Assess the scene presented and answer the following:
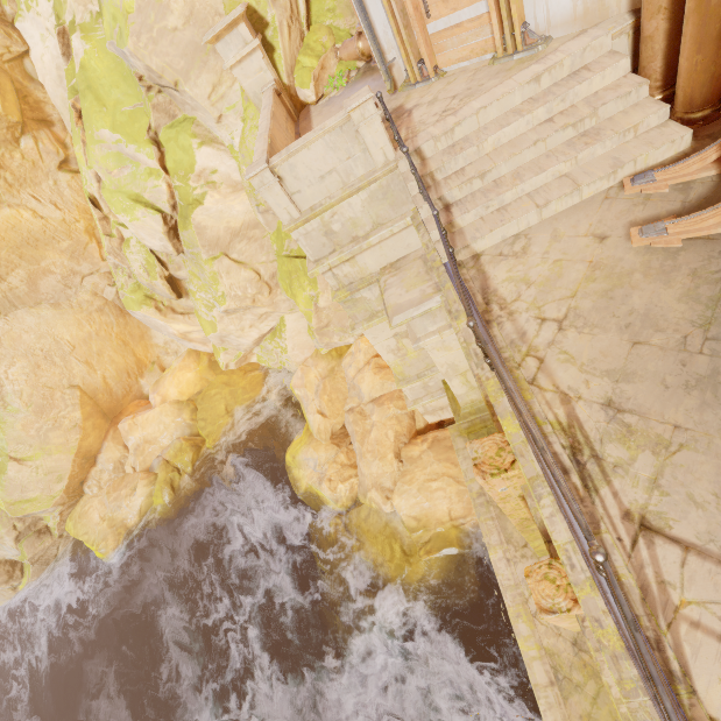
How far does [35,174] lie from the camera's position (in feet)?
45.8

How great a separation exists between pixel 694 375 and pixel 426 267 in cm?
491

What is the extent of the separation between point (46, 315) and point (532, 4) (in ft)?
65.1

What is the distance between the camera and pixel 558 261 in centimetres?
506

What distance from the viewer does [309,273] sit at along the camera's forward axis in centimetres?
799

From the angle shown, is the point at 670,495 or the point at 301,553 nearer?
the point at 670,495

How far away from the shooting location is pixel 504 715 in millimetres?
9315

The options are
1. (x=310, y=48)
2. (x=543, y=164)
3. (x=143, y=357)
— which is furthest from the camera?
(x=143, y=357)

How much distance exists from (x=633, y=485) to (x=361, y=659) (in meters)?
11.2

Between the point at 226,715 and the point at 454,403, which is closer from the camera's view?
the point at 454,403

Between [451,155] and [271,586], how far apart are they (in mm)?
15234

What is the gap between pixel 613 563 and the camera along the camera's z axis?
3082 mm

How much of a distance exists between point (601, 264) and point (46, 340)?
20.8 metres

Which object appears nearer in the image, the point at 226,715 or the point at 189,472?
the point at 226,715

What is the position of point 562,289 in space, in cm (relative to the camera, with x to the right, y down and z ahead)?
(261, -92, 479)

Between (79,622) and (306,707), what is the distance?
13516 mm

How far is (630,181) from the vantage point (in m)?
5.09

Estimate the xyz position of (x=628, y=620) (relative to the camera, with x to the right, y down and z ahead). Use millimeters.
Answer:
(1567, 1517, 2167)

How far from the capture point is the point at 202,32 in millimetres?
10507

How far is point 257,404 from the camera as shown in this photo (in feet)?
62.7

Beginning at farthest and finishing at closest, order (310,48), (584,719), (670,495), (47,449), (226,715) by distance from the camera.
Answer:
(47,449) → (226,715) → (310,48) → (584,719) → (670,495)

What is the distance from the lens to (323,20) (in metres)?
10.6

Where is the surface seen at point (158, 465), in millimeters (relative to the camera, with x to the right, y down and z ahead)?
(-10014, 5212, 18690)
